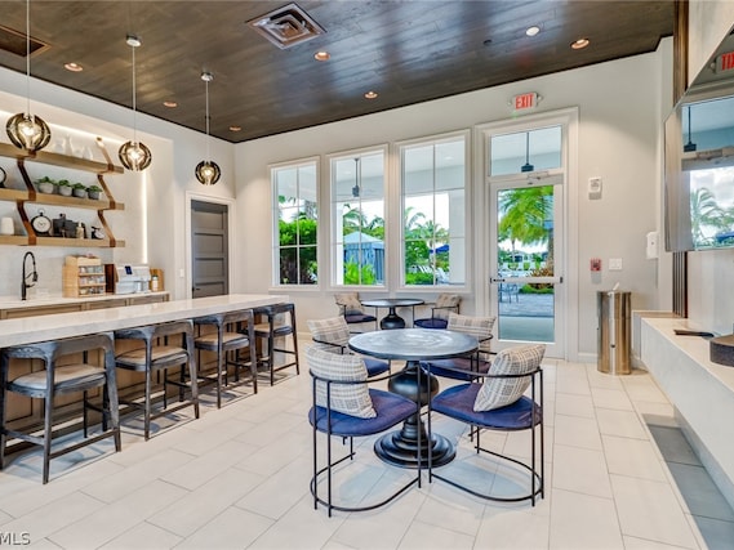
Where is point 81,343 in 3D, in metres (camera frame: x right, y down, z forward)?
(-1.94, 0.46, 2.79)

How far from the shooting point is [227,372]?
4630 mm

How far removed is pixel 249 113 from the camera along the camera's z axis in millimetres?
6325

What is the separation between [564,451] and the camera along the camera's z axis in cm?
296

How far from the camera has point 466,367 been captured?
131 inches

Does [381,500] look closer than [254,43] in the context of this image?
Yes

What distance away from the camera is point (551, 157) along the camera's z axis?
546 centimetres

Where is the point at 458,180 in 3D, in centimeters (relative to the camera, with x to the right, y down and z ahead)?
(128, -133, 598)

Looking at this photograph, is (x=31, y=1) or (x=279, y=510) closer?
(x=279, y=510)

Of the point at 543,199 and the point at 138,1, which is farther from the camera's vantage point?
the point at 543,199

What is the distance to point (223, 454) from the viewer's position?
115 inches

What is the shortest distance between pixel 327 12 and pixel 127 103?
3.57 m

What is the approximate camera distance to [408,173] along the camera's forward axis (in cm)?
635

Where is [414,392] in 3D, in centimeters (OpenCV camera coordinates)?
(32, 80, 289)

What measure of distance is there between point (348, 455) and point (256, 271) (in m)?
5.37

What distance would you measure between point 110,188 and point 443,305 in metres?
5.22

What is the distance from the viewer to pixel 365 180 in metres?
6.67

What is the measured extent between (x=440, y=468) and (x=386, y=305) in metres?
2.83

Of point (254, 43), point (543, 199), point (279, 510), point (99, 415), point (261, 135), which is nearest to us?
point (279, 510)

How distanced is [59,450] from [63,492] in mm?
496

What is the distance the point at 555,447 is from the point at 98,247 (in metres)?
6.21

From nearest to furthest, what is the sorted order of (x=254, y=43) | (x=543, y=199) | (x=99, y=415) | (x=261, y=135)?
(x=99, y=415), (x=254, y=43), (x=543, y=199), (x=261, y=135)

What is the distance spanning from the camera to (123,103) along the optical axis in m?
5.74
